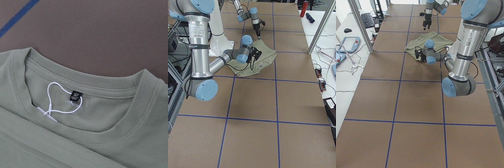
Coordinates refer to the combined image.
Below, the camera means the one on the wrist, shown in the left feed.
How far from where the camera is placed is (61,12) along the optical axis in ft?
0.904

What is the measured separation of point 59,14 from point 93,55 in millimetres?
74

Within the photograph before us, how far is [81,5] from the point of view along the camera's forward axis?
26.6cm

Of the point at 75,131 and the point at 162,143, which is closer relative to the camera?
the point at 162,143

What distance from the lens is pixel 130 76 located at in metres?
0.249

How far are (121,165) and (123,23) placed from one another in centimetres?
17.6

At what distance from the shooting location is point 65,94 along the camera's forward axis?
0.278m

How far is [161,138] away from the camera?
24.0cm

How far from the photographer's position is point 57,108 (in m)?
0.284

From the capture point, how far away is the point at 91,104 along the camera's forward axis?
266 millimetres

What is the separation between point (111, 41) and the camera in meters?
0.255

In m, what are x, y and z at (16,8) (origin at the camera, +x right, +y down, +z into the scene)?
(-0.097, -0.109, 0.299)

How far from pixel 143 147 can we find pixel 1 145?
0.218 meters

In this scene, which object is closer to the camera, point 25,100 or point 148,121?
point 148,121

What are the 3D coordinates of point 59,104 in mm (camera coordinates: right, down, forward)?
(-34, 29, 282)

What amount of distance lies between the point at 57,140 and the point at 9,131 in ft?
0.277

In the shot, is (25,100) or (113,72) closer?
(113,72)
